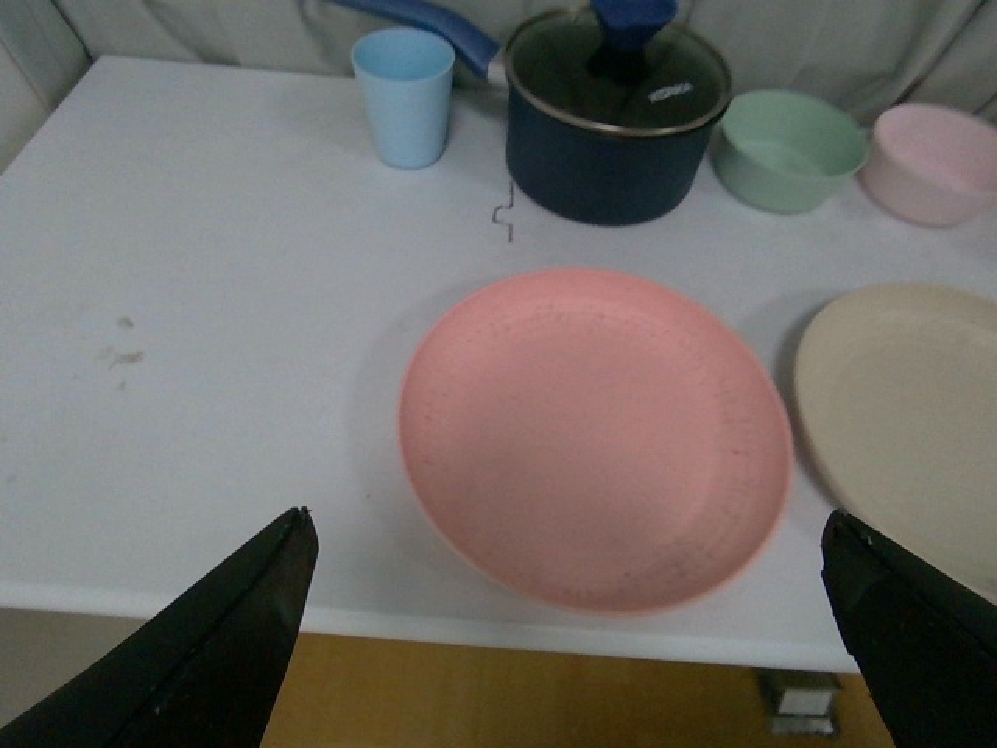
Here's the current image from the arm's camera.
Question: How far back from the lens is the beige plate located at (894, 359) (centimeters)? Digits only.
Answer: 42.0

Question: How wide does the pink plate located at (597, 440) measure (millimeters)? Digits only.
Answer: 221

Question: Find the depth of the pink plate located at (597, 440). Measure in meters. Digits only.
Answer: 0.382

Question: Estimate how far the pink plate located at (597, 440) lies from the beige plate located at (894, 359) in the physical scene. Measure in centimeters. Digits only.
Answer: 21.9

